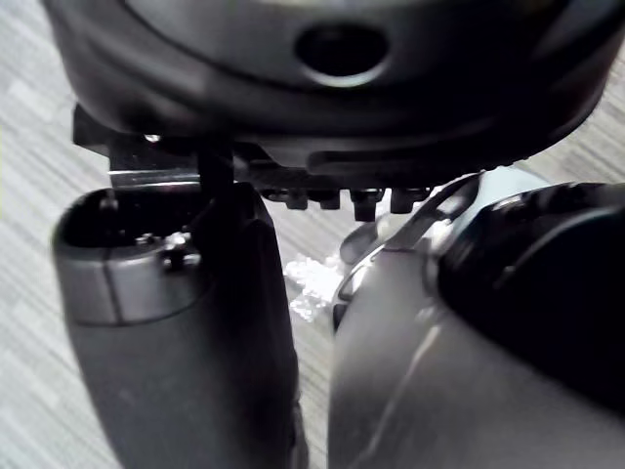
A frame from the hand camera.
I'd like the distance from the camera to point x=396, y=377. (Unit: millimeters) 112 millimeters
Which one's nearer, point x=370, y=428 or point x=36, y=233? point x=370, y=428
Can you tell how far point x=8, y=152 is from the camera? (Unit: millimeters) 636 millimeters
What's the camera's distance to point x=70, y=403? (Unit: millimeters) 720 millimeters
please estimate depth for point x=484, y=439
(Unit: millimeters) 79 millimeters
